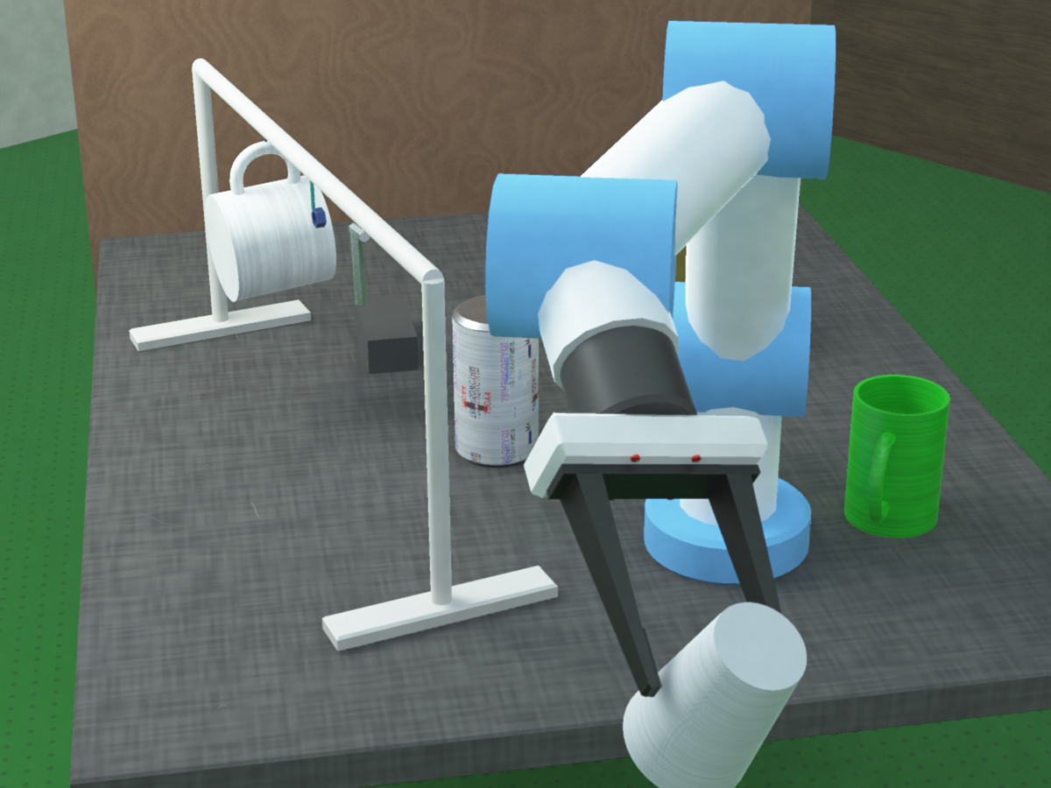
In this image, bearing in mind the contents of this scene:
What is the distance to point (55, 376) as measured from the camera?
10.294 ft

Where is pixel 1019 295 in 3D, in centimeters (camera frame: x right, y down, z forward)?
(89.1, -17.8, 343.2)

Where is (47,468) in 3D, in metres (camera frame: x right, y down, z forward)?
(-0.714, 0.112, 2.847)

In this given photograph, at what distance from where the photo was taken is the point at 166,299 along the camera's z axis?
5.876ft

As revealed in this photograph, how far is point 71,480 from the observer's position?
281.4cm

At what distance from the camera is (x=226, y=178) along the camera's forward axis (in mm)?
1932

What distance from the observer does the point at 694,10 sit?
6.381 ft

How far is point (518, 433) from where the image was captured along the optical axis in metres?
1.471

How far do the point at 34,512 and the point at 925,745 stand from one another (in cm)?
129.7

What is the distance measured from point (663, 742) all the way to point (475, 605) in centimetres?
40.7

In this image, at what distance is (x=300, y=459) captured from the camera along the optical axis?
1.498 m

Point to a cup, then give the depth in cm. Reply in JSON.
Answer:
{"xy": [716, 700], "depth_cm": 85.8}

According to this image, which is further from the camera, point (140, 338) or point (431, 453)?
point (140, 338)

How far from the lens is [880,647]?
125.4cm

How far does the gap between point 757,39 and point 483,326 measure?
398 mm

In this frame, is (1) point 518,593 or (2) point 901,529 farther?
(2) point 901,529

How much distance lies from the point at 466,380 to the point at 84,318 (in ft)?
6.692

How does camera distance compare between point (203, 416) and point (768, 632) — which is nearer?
point (768, 632)
